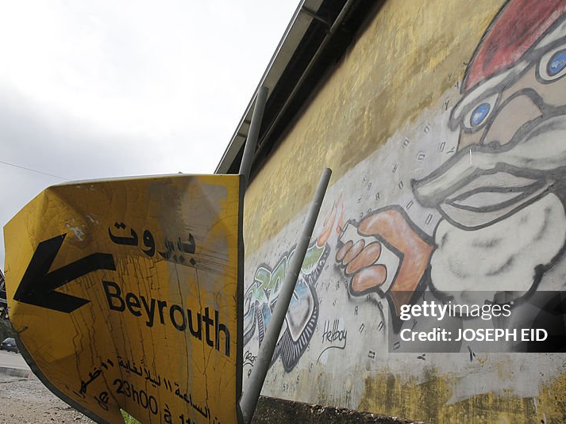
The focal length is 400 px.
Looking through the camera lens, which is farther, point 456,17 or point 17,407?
point 17,407

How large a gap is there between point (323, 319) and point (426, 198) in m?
1.56

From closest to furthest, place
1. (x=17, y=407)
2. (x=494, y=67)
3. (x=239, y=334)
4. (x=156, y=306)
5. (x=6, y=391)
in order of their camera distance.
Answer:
(x=239, y=334)
(x=156, y=306)
(x=494, y=67)
(x=17, y=407)
(x=6, y=391)

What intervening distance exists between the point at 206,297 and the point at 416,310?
4.62 feet

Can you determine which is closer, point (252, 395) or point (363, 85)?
point (252, 395)

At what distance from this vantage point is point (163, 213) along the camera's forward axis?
2032mm

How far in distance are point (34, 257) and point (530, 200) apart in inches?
111

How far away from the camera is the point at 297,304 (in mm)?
4400

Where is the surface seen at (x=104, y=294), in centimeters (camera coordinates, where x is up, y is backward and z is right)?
(-48, -231, -102)

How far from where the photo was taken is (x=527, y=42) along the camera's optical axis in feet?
7.98

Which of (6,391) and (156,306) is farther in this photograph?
(6,391)

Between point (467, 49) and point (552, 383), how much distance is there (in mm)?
2412

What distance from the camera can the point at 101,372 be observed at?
2400mm

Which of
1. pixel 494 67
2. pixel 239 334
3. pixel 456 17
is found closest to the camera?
pixel 239 334

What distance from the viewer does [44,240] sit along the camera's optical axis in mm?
2401

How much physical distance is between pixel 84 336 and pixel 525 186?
8.71 feet

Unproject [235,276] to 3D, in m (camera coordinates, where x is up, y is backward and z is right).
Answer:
(-0.29, -1.78, -0.21)

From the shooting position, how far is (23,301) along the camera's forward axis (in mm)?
2370

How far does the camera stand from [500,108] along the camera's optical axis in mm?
2464

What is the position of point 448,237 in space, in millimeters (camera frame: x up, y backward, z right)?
(-166, -2488, 1070)

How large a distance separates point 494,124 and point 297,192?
11.7 feet

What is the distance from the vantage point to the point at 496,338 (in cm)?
192

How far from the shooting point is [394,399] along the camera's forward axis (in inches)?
91.2
